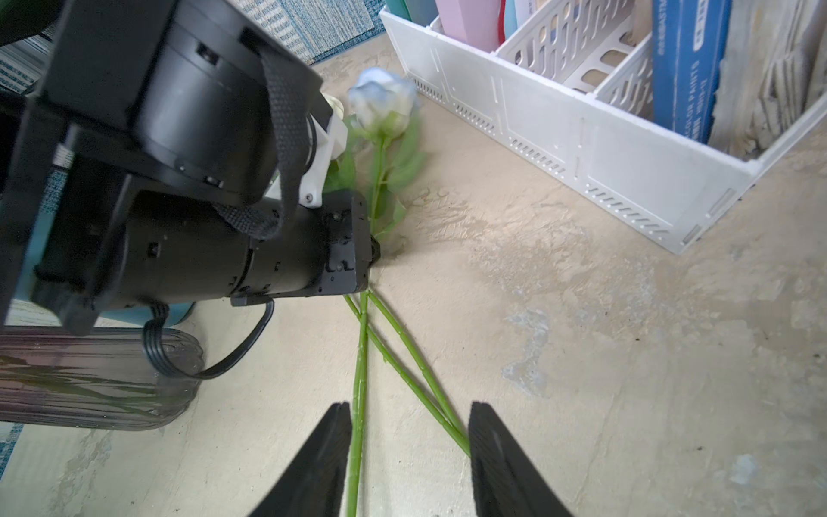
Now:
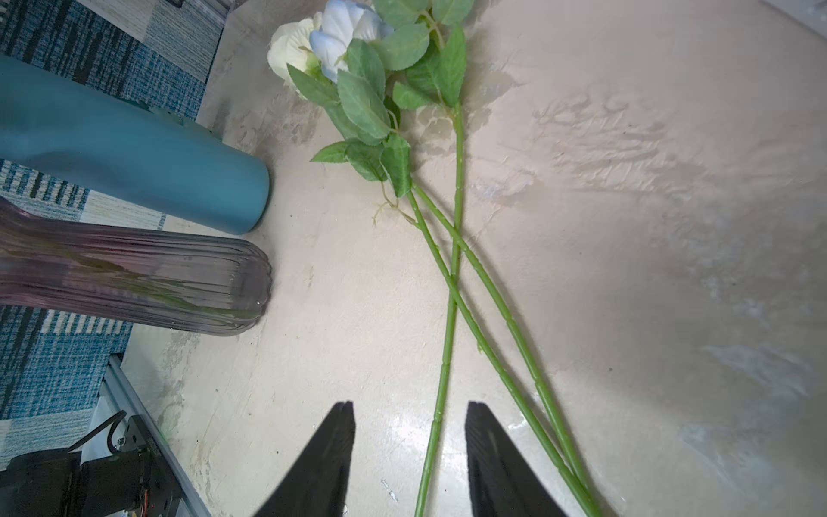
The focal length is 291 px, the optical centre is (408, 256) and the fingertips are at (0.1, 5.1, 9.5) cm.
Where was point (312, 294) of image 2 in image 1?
[246, 363]
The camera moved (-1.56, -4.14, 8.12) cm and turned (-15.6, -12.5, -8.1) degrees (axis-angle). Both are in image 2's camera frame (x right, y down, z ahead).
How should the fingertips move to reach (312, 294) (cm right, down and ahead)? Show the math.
In image 1: (246, 363)
Lens distortion: small, but non-square pixels can throw off triangulation
Depth by eye ~ 29.7 cm
Right of the camera ~ -9.8 cm
Down from the camera ~ 3.6 cm
From the fingertips = (right, down, depth) - fingertips = (-9.8, 3.6, 29.7) - (0.1, 5.1, 9.5) = (-9.9, -1.5, 20.2) cm
Would the fingertips close on that exact spot? no
